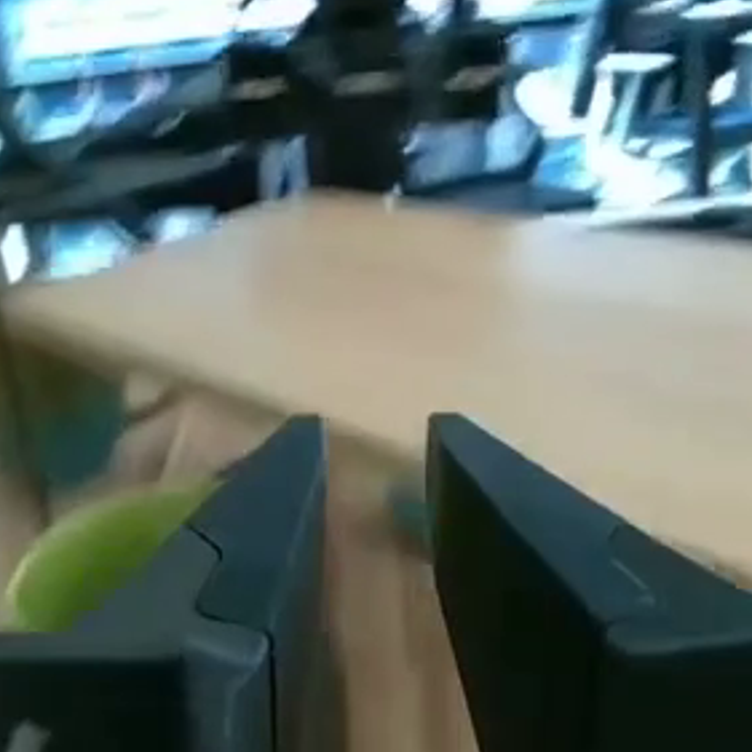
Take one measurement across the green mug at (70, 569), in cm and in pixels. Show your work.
True size ~ 6.5 cm
Edges: (11, 620), (169, 484)
Apparent size = sqrt((169 - 11)**2 + (620 - 484)**2) = 208 px
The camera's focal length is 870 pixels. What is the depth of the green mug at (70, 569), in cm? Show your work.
Depth = focal length * true size / apparent size = 870 * 6.5 / 208 = 27.2 cm
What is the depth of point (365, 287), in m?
0.336
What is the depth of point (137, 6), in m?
3.314
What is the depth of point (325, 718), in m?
0.321
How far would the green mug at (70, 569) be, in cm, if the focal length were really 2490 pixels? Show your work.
Depth = focal length * true size / apparent size = 2490 * 6.5 / 208 = 77.8 cm
